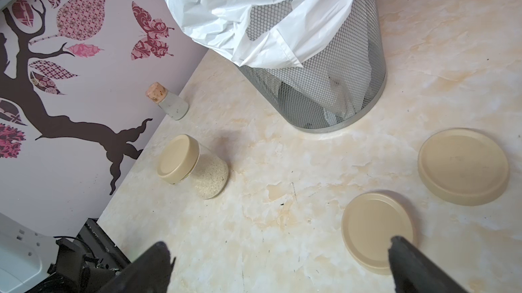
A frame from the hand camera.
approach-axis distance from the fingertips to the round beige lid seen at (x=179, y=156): 0.26 metres
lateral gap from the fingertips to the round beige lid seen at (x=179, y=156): left: 0.18 metres
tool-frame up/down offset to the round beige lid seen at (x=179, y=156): down: 0.13 metres
